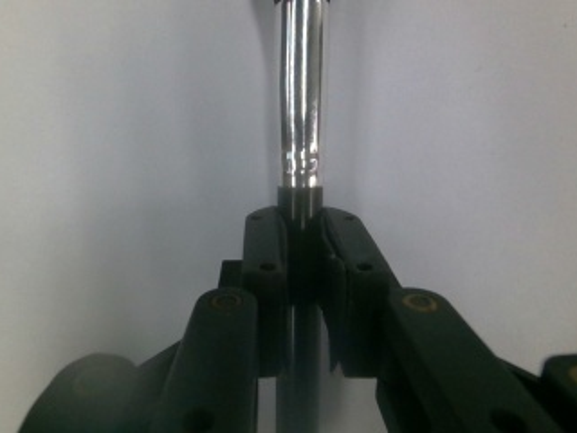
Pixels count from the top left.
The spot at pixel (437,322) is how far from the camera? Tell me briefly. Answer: Maybe 63 mm.
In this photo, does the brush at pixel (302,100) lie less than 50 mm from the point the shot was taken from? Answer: no
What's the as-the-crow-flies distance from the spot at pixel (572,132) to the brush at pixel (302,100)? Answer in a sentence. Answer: I get 85 mm.
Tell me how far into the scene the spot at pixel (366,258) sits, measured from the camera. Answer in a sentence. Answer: The camera is 76 mm from the spot at pixel (366,258).
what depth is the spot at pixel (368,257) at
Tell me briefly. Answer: Looks like 77 mm.
